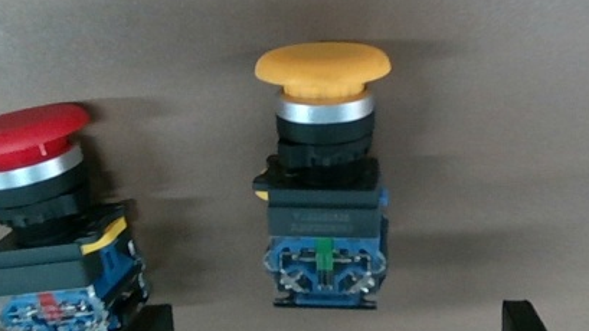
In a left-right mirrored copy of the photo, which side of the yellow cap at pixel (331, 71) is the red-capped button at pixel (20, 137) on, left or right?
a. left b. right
b. right
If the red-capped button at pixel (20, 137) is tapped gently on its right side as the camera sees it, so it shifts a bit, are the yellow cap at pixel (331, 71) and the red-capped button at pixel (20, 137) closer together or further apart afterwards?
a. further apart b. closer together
a. further apart
